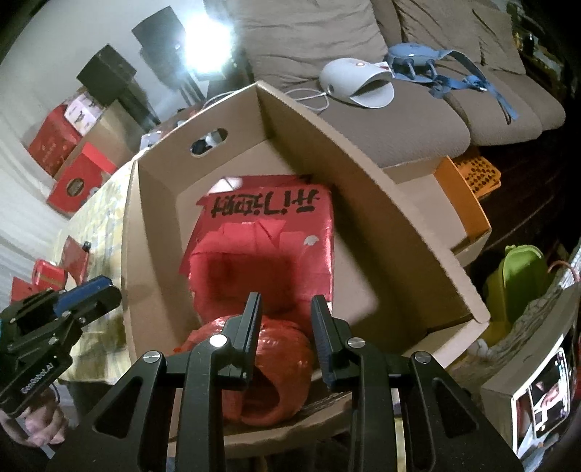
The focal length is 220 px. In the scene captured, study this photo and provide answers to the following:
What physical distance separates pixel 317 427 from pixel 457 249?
576mm

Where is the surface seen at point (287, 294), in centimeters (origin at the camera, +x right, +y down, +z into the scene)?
(0.2, 4.9, 20.0)

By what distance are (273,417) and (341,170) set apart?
0.201 metres

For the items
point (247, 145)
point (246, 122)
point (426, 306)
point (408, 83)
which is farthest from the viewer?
point (408, 83)

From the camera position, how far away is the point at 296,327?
0.588 feet

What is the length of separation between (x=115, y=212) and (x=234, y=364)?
0.347m

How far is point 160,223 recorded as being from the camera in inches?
10.97

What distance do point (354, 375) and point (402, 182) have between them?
0.599 meters

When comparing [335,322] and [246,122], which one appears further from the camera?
[246,122]

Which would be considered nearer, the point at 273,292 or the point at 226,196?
the point at 273,292

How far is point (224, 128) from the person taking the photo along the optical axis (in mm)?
316

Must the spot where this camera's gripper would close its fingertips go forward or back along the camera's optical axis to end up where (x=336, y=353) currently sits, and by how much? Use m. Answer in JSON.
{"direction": "back", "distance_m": 0.054}

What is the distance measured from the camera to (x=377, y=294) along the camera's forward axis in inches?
8.05

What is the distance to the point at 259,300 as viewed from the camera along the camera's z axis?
0.362 ft

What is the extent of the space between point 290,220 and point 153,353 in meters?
0.175

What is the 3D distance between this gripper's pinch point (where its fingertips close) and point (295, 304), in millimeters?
71

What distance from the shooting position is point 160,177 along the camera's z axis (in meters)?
0.325

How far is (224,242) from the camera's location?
21.8 centimetres

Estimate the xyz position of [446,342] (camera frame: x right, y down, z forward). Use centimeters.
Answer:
(8.6, 5.4, 8.6)

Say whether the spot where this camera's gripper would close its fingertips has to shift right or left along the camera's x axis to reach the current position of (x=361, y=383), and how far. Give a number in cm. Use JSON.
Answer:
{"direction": "right", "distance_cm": 2.3}

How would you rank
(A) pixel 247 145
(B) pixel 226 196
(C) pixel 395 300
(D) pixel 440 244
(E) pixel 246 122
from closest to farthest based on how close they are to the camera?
1. (D) pixel 440 244
2. (C) pixel 395 300
3. (B) pixel 226 196
4. (E) pixel 246 122
5. (A) pixel 247 145

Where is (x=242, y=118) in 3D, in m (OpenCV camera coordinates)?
(-0.067, -0.194, 0.314)

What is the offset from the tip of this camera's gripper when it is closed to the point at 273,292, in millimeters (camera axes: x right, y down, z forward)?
(-12, 11, 73)

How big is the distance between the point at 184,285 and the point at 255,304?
19.7 centimetres

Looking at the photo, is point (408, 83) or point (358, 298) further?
point (408, 83)

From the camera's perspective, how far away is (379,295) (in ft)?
0.667

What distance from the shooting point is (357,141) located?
0.456m
